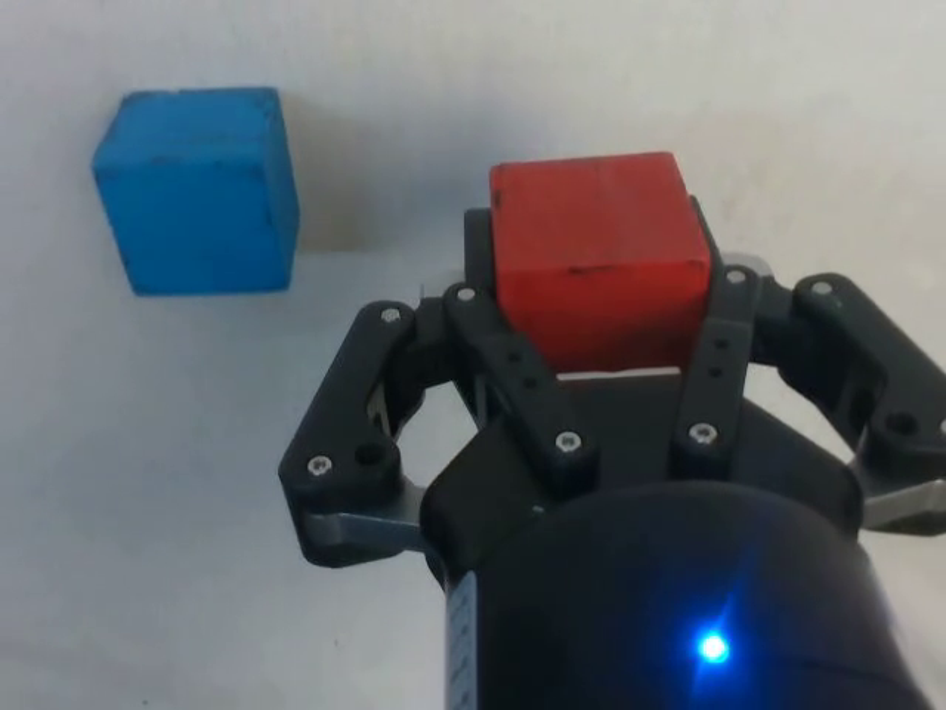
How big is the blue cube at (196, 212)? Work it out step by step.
True size ≈ 6.6 cm
Opposite edges: (192, 90), (199, 292)
Size in the image = √((199 − 192)² + (292 − 90)²) = 202 px
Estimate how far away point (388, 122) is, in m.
0.31
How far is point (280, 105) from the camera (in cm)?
30.3
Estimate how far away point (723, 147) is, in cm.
32.6
